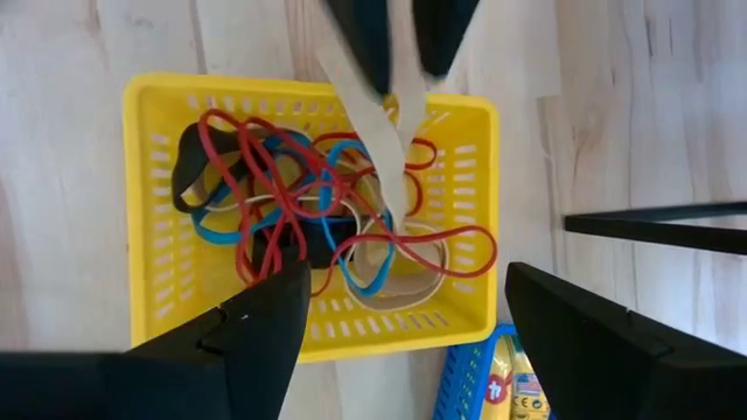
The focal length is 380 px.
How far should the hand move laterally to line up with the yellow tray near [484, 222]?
right 0.043 m
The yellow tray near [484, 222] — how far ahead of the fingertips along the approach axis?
0.074 m
